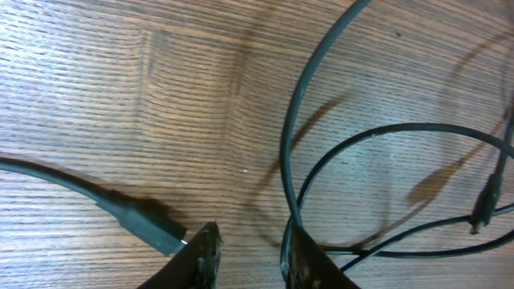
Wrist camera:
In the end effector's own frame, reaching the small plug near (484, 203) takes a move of 14.4 centimeters to the right, 3.2 centimeters down and 6.0 centimeters forward.
